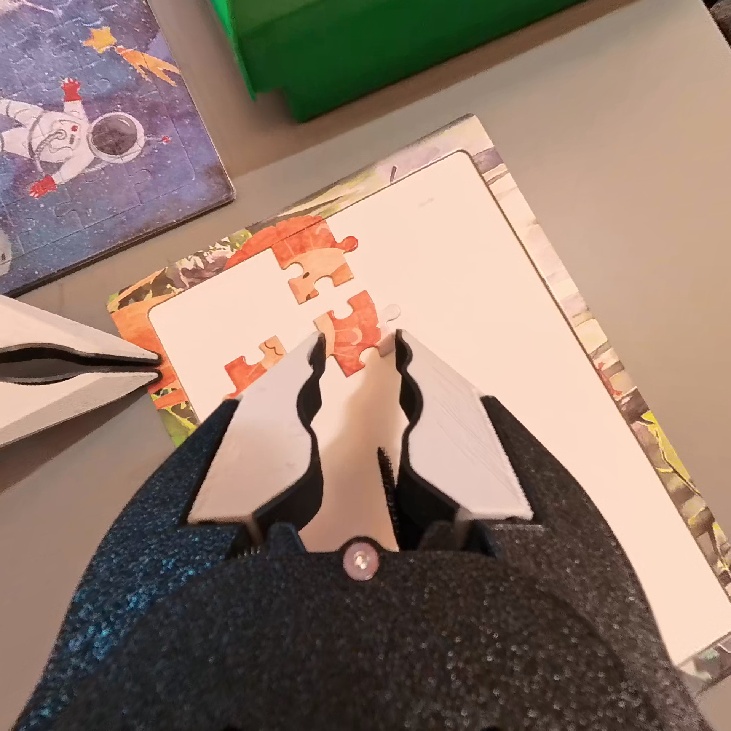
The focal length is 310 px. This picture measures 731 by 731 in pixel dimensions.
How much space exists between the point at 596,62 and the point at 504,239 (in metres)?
0.113

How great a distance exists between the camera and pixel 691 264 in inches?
6.28

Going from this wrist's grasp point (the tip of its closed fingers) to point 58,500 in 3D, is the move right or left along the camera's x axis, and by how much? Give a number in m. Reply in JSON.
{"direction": "left", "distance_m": 0.149}

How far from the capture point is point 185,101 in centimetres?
16.1

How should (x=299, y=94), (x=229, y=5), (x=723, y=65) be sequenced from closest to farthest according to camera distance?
(x=229, y=5) < (x=299, y=94) < (x=723, y=65)

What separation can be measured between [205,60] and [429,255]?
0.531 feet

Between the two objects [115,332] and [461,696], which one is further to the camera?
[115,332]

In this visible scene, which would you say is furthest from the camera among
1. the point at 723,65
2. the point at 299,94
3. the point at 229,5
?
the point at 723,65

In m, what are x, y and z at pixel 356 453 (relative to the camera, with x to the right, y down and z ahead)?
(-0.005, 0.044, 0.153)

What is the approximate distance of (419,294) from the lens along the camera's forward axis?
15.9 cm

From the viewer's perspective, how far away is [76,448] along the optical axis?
0.497 ft

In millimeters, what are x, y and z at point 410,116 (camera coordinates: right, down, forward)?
(24, -134, 165)

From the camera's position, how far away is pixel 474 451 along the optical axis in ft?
0.249

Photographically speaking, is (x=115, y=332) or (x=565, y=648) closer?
(x=565, y=648)

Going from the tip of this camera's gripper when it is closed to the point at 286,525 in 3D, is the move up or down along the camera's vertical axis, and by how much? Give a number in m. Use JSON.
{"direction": "down", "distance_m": 0.046}

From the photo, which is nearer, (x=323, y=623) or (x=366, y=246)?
(x=323, y=623)

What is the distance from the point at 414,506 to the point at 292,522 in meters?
0.029

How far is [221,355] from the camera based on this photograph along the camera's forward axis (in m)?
0.156

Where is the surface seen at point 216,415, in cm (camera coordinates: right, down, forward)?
(-4.2, 1.4, 8.7)

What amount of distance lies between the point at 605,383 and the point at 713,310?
0.069 meters

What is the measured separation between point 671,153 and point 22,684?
0.418 metres

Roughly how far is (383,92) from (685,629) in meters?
0.309

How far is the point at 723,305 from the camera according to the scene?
158 millimetres

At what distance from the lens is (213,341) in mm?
156

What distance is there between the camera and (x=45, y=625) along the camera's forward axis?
14.5cm

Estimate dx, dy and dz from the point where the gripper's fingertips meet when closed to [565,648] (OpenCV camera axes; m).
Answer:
(0.028, 0.054, -0.110)

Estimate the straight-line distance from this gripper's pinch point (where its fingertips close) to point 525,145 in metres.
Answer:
0.135
